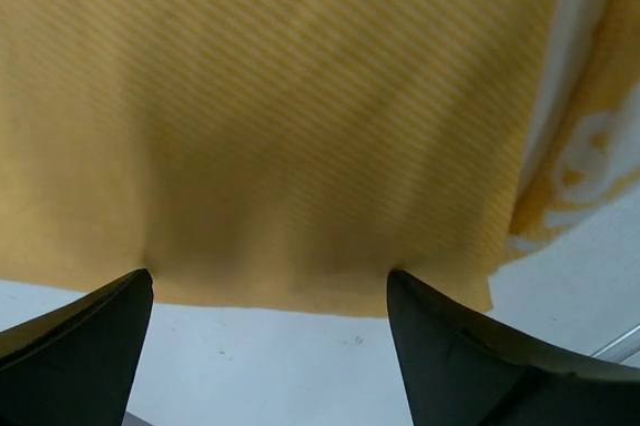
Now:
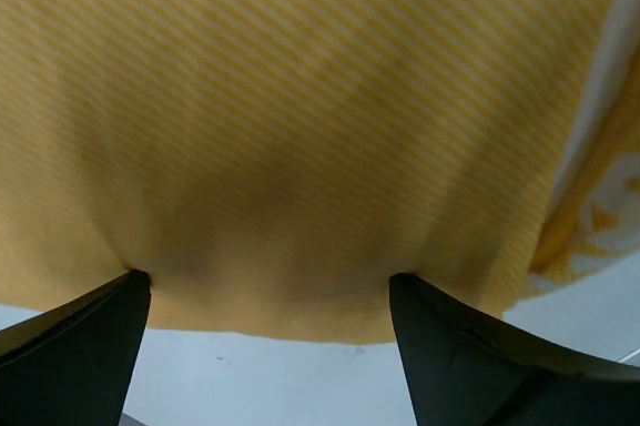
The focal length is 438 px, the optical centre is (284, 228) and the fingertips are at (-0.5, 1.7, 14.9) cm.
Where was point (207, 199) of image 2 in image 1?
[208, 154]
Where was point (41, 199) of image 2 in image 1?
[56, 163]
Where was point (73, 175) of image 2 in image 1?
[86, 138]
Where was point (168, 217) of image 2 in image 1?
[173, 176]
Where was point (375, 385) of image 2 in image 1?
[374, 377]
